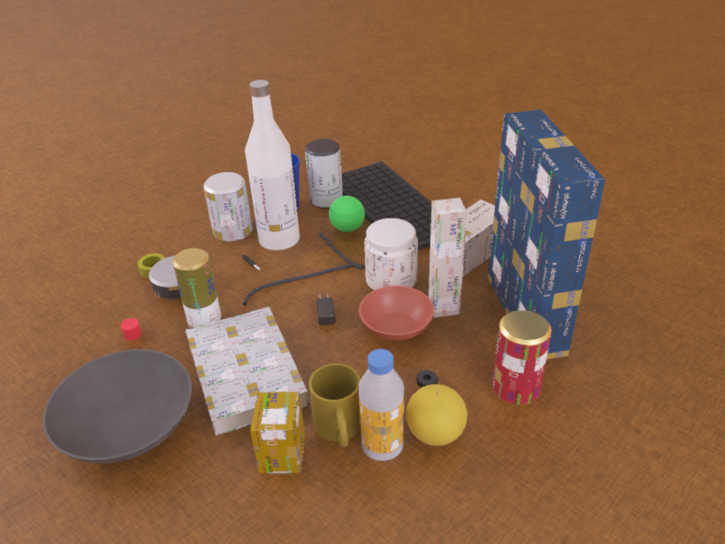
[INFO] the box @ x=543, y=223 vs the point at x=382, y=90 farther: The point at x=382, y=90
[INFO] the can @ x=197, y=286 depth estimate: 40.2 in
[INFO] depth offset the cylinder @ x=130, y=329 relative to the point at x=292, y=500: 8.8 in
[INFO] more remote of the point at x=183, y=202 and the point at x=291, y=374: The point at x=183, y=202
